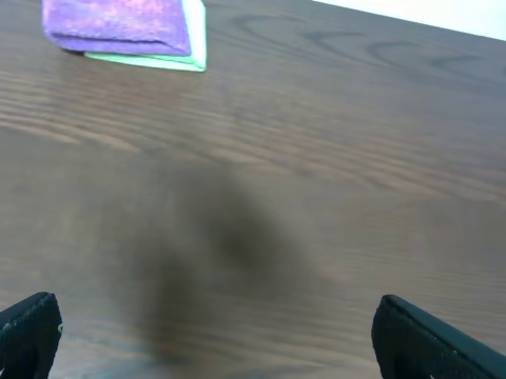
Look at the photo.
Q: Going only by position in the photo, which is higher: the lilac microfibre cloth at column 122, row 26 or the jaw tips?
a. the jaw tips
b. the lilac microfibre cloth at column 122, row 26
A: b. the lilac microfibre cloth at column 122, row 26
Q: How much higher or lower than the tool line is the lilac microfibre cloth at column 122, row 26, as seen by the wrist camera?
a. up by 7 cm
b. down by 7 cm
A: a. up by 7 cm
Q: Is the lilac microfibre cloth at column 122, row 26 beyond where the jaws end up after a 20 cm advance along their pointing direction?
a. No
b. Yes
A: b. Yes
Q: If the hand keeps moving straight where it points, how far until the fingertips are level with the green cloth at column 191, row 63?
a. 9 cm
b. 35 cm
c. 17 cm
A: b. 35 cm
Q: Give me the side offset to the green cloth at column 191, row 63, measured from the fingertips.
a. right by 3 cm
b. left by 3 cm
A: b. left by 3 cm
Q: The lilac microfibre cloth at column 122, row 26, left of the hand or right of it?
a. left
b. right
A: a. left
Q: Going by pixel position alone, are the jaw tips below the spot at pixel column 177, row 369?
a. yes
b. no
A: b. no
